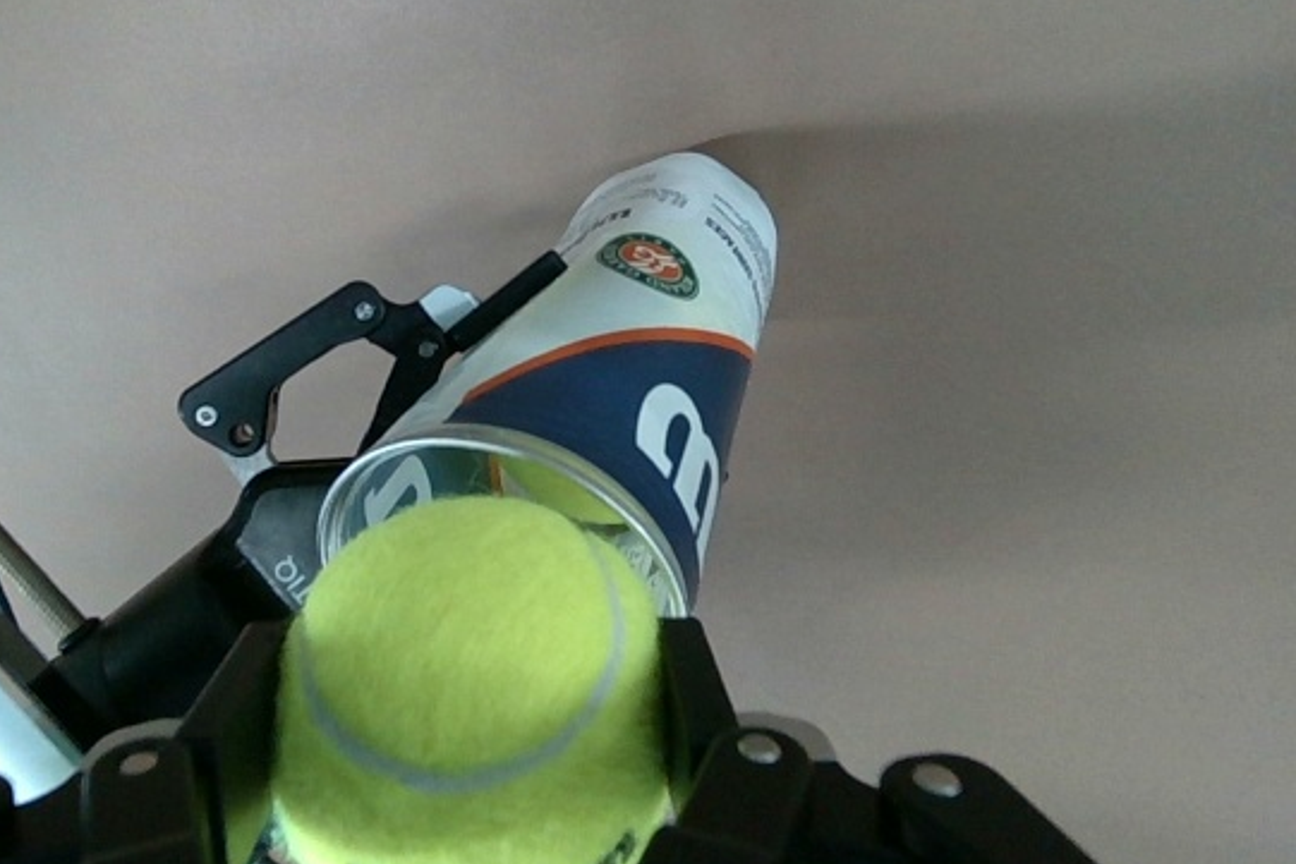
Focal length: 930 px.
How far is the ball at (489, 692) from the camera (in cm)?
13.5
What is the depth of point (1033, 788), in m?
0.414
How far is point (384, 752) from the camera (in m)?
0.121
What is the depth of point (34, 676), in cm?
16.9
